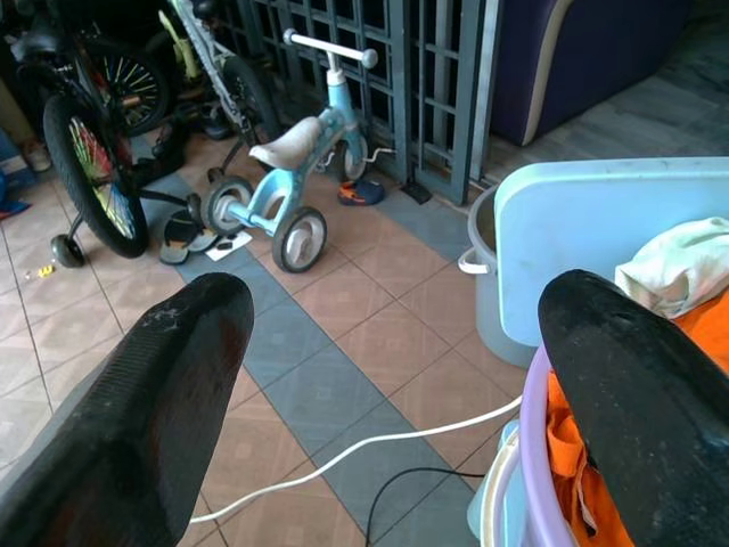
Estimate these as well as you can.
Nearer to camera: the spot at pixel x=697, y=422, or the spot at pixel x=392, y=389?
spot at pixel x=697, y=422
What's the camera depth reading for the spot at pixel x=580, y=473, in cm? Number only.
26.1
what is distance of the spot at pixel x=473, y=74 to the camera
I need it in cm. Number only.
109.5
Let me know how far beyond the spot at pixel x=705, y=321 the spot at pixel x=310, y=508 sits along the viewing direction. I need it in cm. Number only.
53.3
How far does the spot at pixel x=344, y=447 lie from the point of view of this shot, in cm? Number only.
90.1
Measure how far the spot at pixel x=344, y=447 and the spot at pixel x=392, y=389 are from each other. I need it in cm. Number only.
15.5
